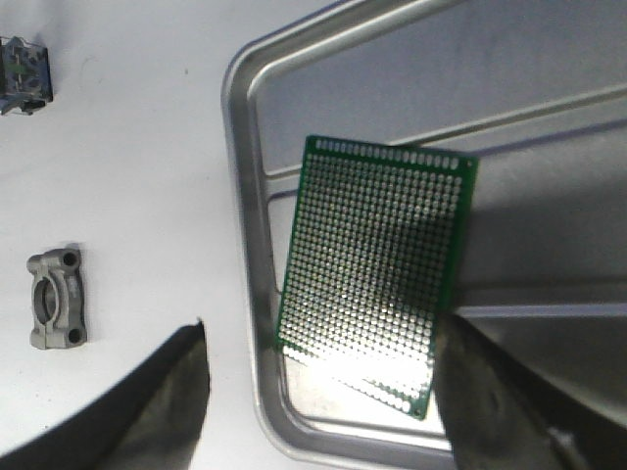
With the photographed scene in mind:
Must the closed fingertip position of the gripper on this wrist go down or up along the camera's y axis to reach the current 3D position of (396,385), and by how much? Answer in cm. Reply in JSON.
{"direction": "down", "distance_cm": 1.8}

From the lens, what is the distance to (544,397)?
0.256ft

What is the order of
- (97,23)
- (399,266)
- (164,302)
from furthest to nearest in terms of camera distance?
(97,23), (164,302), (399,266)

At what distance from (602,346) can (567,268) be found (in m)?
0.020

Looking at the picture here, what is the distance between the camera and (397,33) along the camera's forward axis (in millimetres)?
149

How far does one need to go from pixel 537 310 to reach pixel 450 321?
0.111ft

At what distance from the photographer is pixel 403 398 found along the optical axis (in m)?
0.150

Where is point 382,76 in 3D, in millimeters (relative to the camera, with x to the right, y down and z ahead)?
(23, -46, 152)

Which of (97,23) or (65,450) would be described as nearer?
(65,450)

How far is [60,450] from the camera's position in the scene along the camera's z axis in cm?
6.7

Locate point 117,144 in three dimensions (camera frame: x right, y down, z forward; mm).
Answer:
(-96, -40, 242)

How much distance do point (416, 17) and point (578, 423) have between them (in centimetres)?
11.8

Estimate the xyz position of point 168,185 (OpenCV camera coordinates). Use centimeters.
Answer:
(-6.4, -1.7, 21.9)

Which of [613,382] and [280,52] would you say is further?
[280,52]

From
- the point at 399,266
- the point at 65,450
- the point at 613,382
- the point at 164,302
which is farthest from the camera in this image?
the point at 164,302

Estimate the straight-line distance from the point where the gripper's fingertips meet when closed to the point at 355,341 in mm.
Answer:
45

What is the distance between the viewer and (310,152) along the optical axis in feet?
0.549

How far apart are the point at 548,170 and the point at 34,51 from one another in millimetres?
274

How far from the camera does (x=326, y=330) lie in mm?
165

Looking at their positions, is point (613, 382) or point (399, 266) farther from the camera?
point (399, 266)

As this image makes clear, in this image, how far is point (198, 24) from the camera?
0.205 m

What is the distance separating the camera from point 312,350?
0.556ft

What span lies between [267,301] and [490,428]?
0.352 ft

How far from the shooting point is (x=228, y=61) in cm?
19.5

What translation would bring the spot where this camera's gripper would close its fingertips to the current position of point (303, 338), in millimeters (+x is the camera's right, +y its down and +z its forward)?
(-6, 9, 55)

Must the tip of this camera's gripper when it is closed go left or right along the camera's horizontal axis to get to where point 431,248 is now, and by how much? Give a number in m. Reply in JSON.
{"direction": "right", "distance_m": 0.033}
